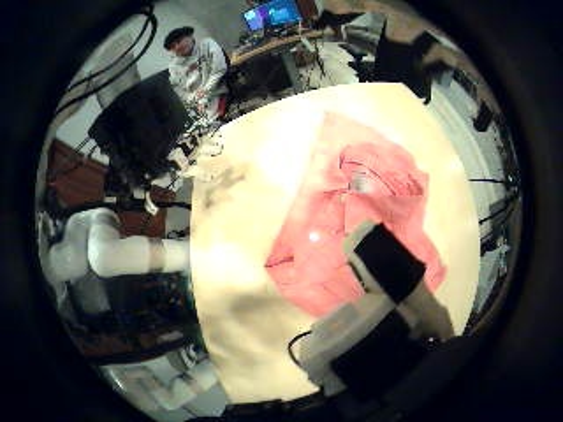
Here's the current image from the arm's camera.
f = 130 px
which is nearer, the spot at (333, 291) or the spot at (354, 160)
Reply in plain English. Answer: Looking at the spot at (333, 291) and the spot at (354, 160), the camera sits closer to the spot at (333, 291).
Which one is deeper in the image, the spot at (204, 250) or the spot at (363, 157)? Reply in plain English. Answer: When the spot at (363, 157) and the spot at (204, 250) are compared by camera distance, the farther is the spot at (204, 250).
What depth would a depth sensor at the camera report for the spot at (210, 185)? Reply in plain English. Answer: The spot at (210, 185) is at a depth of 13.8 in.
Give the 3D distance separating the spot at (377, 194) and the spot at (333, 291). Reply in plain English. Answer: distance from the spot at (377, 194) to the spot at (333, 291) is roughly 5.0 in
